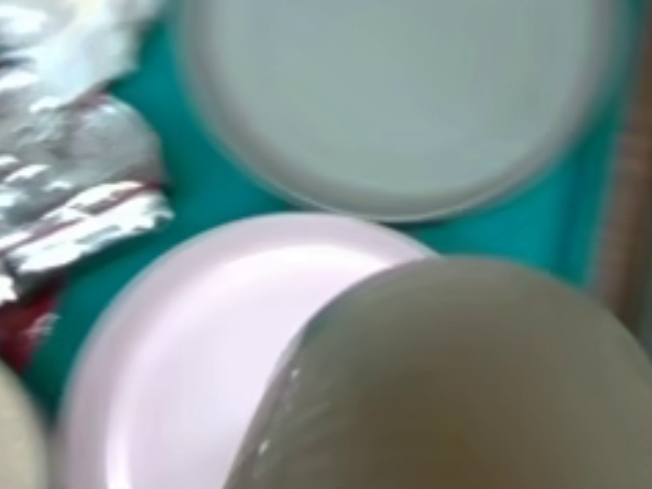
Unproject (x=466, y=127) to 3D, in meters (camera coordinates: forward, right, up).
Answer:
(0.375, 0.060, 0.049)

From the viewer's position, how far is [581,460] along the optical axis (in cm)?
8.3

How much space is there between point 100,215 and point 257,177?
6.4cm

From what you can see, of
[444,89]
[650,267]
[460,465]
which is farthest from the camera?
[444,89]

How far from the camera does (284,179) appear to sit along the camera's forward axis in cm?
37.7

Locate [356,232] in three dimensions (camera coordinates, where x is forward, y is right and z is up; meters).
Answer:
(0.356, 0.013, 0.005)

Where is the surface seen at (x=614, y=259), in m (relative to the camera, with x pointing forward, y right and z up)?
(0.359, 0.120, -0.006)

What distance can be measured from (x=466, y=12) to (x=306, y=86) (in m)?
0.076

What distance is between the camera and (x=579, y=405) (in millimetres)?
93

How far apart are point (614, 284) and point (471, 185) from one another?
2.84 inches

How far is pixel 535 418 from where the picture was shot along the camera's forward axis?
0.087 m

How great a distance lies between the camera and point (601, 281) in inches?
14.13

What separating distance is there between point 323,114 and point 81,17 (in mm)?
104

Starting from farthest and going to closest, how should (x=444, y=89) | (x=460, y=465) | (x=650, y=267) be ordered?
(x=444, y=89)
(x=650, y=267)
(x=460, y=465)

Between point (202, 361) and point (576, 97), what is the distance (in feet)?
0.620

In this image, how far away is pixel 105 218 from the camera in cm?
36.4

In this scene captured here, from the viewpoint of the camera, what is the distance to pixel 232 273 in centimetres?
37.0

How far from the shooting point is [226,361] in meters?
0.375

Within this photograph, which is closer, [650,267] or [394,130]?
[650,267]

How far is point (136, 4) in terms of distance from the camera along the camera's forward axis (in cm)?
38.7

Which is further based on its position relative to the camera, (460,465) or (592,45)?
(592,45)

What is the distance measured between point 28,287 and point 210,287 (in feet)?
0.230

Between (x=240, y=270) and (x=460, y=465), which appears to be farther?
(x=240, y=270)
